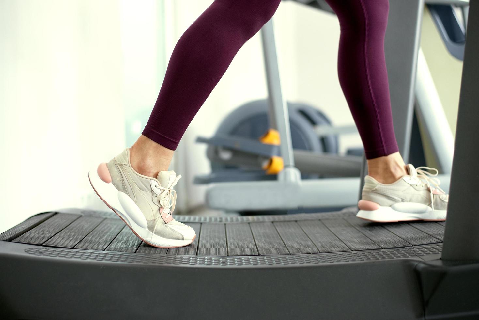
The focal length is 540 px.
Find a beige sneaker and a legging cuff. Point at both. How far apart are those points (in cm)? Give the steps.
Beige sneaker: pixel (142, 201), depth: about 111.5 cm
Legging cuff: pixel (160, 138), depth: about 108.7 cm
Difference across the image: about 13.7 cm
Depth difference = 111.5 - 108.7 = 2.8 cm
Total distance = sqrt(difference across the image^2 + depth difference^2) = sqrt(13.7^2 + 2.8^2) = 14.0 cm
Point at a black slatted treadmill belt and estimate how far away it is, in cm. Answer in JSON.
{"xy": [231, 232], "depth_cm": 132.8}
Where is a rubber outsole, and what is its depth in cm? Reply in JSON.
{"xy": [130, 227], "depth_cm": 113.1}
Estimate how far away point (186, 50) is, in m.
1.064
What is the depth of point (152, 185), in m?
1.110
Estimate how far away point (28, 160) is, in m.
1.603
